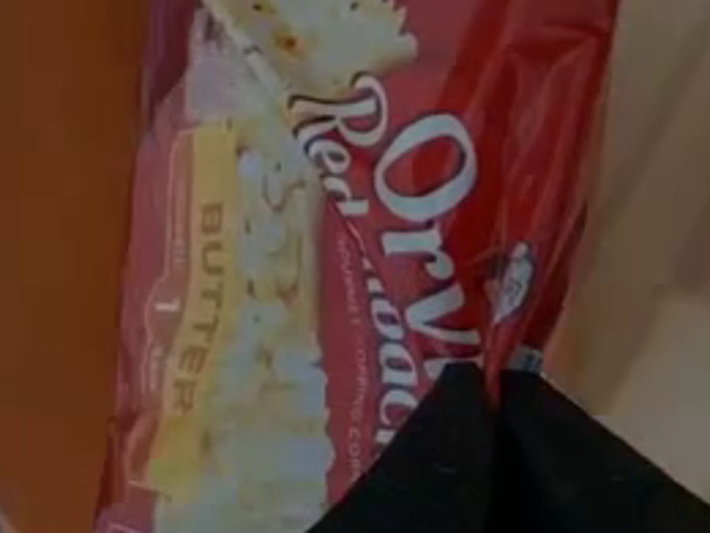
1. The red popcorn bag near column 359, row 143 and the point at column 61, row 148: how much farther off is the second one? Measure in cm.
17.3 centimeters
2. How far is the point at column 675, row 531 from me, looking through this camera? Measure in cm.
6.4 centimeters
3. Which is more close to camera, the point at column 391, row 271 or the point at column 6, row 512?
the point at column 391, row 271
4. I need the actual distance from the point at column 675, row 531 to the point at column 454, row 288, not the on-screen one. Measure in cm.
5.3 centimeters
5. Say which is nearer to the lens: the point at column 454, row 288 or the point at column 23, row 173.
the point at column 454, row 288
6. Quick check: how far is the point at column 391, row 271 from the red popcorn bag near column 359, row 143? Measure in cm.
1.9 centimeters
